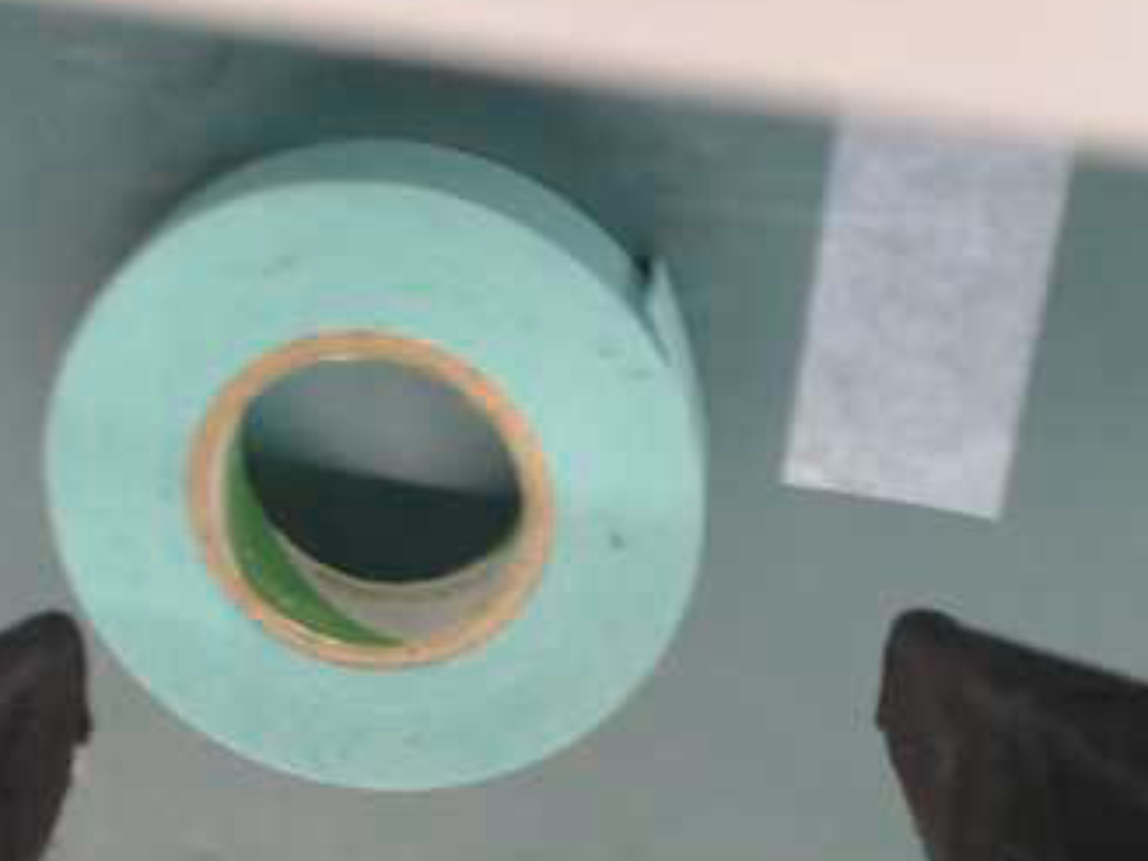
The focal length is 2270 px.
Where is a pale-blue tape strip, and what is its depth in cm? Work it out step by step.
Location: (925, 313)
Edges: (806, 299), (1037, 336)
Size in pixels = √((1037 - 806)² + (336 - 299)²) = 234 px
Physical size ≈ 1.8 cm
Distance = focal length × physical size / size in pixels = 2270 × 1.8 / 234 = 17.5 cm
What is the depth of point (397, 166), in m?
0.17
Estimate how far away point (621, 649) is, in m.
0.18
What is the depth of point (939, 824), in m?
0.15
